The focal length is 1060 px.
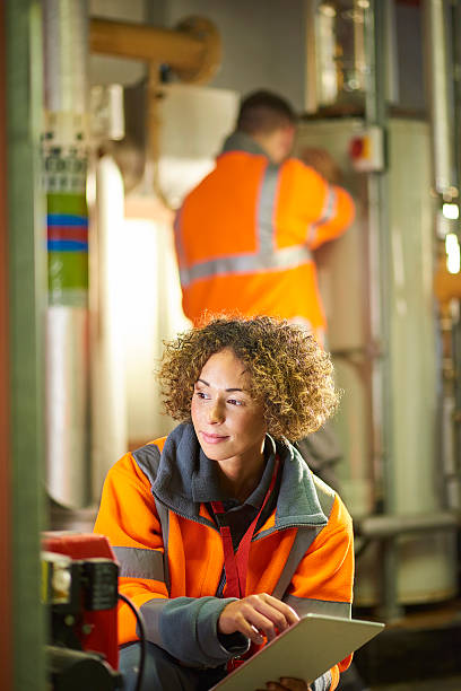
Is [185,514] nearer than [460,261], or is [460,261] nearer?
[185,514]

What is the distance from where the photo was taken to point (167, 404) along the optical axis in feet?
8.34

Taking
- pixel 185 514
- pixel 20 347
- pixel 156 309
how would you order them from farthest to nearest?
pixel 156 309 > pixel 185 514 > pixel 20 347

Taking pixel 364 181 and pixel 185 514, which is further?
pixel 364 181

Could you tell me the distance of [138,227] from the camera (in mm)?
5344

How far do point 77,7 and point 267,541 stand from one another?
2.52 metres

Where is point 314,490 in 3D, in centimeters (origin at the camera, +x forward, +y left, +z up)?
(237, -19, -32)

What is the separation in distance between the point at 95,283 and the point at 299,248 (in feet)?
2.95

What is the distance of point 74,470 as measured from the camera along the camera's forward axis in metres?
4.06

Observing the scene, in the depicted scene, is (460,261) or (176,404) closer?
(176,404)

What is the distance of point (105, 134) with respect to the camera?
15.5 feet

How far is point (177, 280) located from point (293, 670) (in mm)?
3470

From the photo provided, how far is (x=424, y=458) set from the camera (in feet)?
15.9

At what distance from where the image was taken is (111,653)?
190 centimetres

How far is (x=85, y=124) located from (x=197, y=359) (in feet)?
6.13

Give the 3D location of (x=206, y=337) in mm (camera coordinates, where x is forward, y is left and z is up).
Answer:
(2439, 56, 19)

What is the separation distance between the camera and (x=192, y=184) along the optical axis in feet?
16.8

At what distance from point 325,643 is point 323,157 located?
10.1 feet

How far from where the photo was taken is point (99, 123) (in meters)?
4.70

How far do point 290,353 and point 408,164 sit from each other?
105 inches

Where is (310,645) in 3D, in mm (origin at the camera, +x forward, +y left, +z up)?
(2098, -157, -592)

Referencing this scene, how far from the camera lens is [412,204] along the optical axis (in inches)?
190

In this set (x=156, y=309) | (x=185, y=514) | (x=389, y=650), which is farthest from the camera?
(x=156, y=309)
